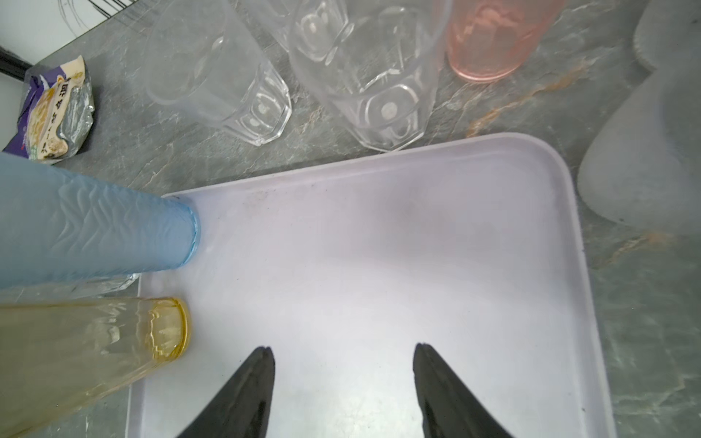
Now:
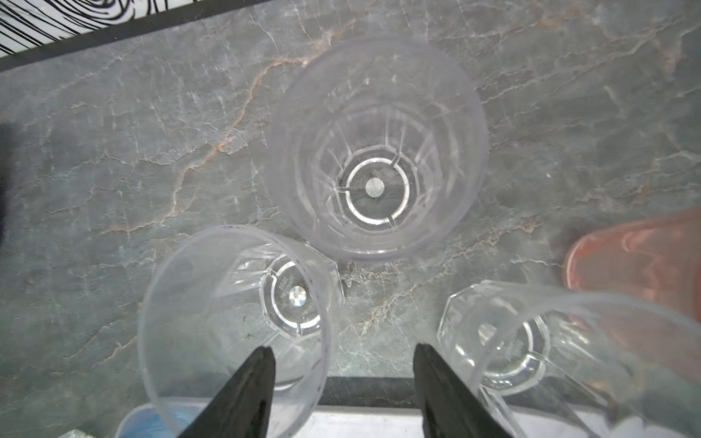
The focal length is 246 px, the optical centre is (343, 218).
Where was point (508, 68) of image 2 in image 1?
out of view
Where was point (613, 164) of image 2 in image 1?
out of view
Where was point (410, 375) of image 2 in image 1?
[333, 153]
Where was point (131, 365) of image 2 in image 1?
[160, 185]
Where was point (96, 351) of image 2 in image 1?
[141, 180]
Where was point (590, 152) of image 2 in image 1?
out of view
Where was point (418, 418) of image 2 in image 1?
[335, 180]
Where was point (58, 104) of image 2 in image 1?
[131, 33]
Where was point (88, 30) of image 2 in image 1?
out of view
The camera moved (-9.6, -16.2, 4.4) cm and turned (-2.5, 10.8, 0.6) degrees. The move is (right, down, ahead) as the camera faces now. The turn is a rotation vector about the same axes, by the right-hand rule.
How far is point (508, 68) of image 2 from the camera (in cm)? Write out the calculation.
Match in image 1: out of view, so can't triangulate
Depth by eye ≈ 17.3 cm
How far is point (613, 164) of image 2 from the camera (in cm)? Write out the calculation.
Match in image 1: out of view, so can't triangulate
Depth by eye ≈ 15.6 cm
